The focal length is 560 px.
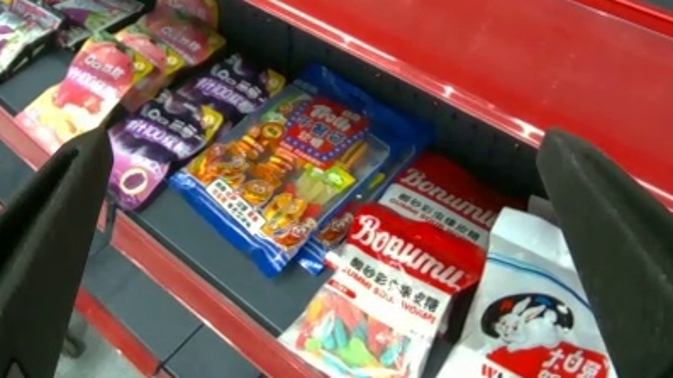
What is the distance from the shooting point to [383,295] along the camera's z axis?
51.0 cm

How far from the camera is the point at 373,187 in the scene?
0.600 metres

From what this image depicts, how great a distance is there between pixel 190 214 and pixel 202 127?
0.374 ft

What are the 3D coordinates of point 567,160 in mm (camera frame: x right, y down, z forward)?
(47, -6, 121)

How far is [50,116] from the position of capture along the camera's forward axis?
66.0 cm

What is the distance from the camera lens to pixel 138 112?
66.7 cm

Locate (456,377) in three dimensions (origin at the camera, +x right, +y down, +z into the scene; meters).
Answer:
(0.099, 0.156, 0.486)

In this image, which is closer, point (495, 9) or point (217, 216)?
point (495, 9)

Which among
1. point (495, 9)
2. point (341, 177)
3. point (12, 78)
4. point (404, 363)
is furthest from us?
point (12, 78)

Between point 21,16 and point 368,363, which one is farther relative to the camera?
point 21,16

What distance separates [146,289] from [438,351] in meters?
0.628

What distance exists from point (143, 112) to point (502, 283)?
1.463ft

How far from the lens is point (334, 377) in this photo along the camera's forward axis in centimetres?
49.9

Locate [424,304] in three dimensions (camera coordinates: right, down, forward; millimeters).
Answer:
(75, 99, 499)

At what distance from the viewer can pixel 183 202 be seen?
1.955ft

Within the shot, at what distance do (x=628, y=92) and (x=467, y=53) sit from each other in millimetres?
40

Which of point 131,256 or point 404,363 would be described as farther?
point 131,256

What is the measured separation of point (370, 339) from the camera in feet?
1.650

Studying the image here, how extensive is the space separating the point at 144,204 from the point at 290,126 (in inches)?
7.14

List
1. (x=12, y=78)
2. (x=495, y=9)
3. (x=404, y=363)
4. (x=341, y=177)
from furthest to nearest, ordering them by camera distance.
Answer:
(x=12, y=78) > (x=341, y=177) > (x=404, y=363) > (x=495, y=9)

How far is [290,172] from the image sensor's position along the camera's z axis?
1.937ft

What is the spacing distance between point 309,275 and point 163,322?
0.492 m

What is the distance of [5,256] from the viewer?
0.288 feet
